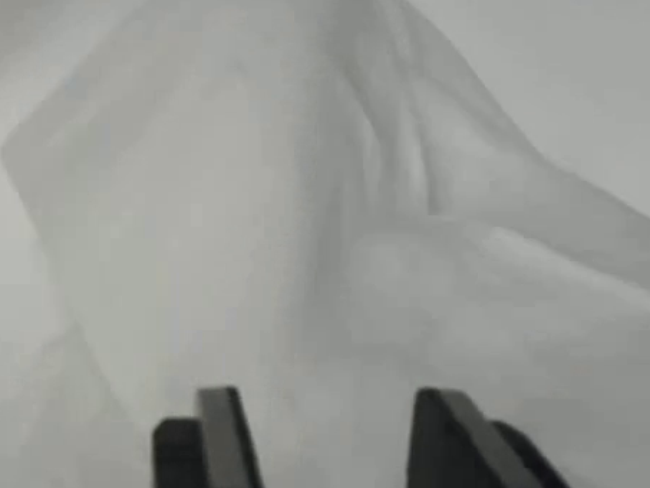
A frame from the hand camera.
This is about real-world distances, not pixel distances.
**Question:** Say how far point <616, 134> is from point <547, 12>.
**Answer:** roughly 5.1 centimetres

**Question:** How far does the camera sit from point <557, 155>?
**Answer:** roughly 40.9 centimetres

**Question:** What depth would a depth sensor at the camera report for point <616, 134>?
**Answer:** roughly 41.2 centimetres

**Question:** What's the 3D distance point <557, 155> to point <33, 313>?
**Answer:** roughly 20.3 centimetres

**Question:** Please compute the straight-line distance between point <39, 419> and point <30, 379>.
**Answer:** roughly 1.6 centimetres

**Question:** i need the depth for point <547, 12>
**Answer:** roughly 41.7 centimetres

